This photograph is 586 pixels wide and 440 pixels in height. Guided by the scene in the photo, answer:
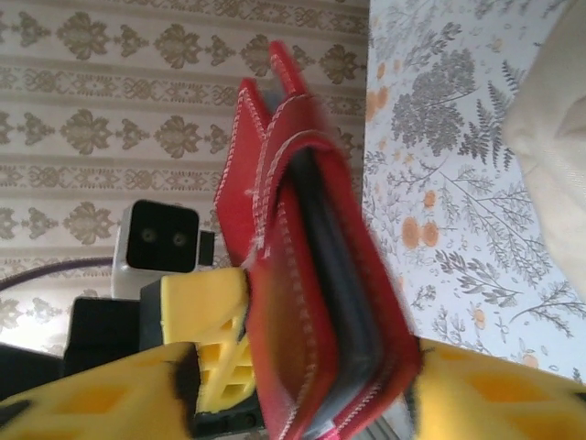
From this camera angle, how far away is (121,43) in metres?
0.542

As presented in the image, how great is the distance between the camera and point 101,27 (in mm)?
533

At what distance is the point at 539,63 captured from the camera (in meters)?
0.180

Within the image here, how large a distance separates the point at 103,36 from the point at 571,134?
0.608m

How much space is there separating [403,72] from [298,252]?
1.430 feet

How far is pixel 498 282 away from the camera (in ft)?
1.003

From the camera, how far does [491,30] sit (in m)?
0.312

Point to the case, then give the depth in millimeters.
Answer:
[302, 275], 85 millimeters

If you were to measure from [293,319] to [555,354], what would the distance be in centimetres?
26.2

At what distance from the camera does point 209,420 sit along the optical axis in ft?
0.534

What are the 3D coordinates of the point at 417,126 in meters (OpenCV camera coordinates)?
(0.144, -0.110, 0.424)

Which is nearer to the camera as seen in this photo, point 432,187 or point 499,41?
point 499,41

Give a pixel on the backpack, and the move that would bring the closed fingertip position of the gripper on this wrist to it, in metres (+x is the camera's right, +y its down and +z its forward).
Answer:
[558, 137], offset (0.126, -0.075, 0.077)

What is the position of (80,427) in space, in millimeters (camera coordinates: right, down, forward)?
(-35, 34, 58)

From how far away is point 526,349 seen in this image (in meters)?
0.278

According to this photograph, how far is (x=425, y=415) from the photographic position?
0.260 ft

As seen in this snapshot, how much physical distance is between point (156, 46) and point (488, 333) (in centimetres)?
59.0

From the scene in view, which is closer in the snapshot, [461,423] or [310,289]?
[461,423]

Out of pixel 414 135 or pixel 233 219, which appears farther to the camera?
pixel 414 135

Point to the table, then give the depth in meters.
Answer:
[439,183], 0.383 meters
